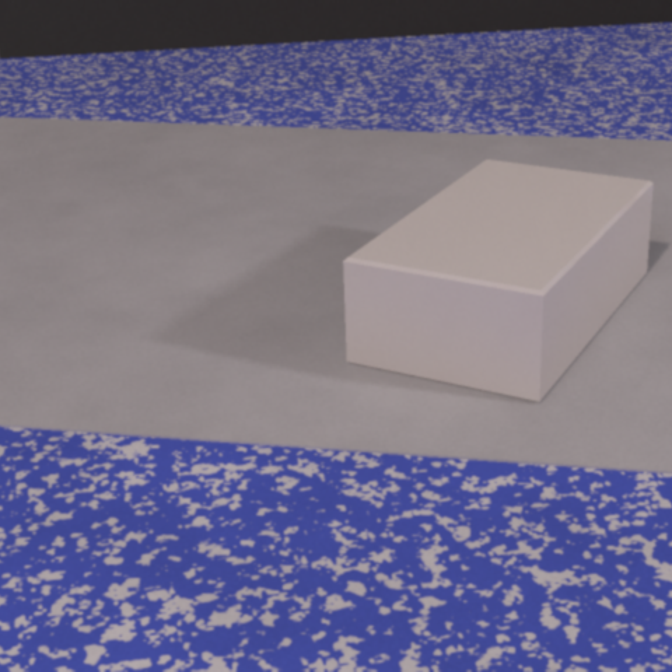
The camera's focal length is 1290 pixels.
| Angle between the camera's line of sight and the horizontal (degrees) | 25 |
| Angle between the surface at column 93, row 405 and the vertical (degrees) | 90 |
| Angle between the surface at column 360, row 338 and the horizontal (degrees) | 90 |
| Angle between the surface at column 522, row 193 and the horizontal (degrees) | 0 |
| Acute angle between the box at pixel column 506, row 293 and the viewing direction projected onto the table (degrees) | 30 |
